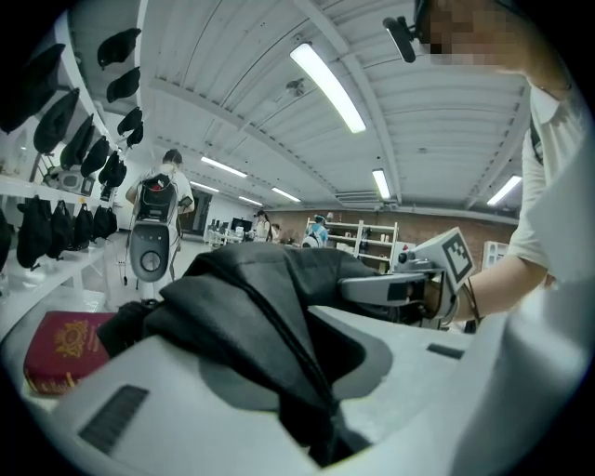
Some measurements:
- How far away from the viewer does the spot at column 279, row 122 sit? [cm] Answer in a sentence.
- The spot at column 279, row 122 sits 195.4 cm from the camera.
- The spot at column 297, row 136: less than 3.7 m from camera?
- Yes.
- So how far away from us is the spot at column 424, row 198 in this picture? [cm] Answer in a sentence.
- The spot at column 424, row 198 lies at roughly 310.1 cm from the camera.
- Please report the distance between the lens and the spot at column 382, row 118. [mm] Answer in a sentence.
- The spot at column 382, row 118 lies at roughly 1233 mm from the camera.
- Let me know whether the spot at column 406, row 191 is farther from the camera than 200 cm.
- Yes.
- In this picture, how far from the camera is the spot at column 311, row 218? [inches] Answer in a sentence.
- From the viewpoint of this photo, the spot at column 311, row 218 is 191.0 in away.
